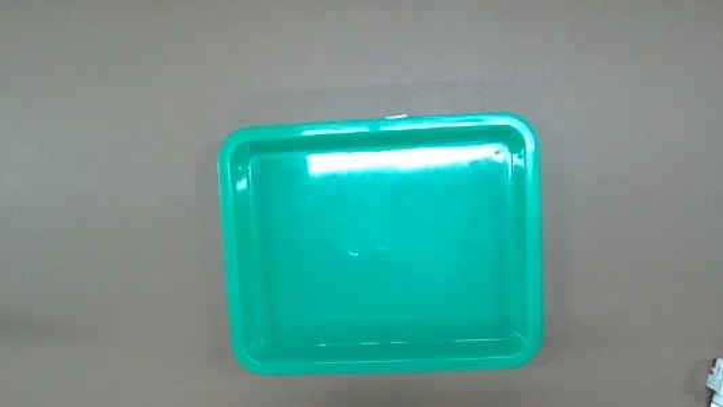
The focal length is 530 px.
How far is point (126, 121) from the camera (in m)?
0.58
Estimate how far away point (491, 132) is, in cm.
54.1
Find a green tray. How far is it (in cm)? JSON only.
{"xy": [383, 239], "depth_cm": 57.5}
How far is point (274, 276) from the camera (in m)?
0.59
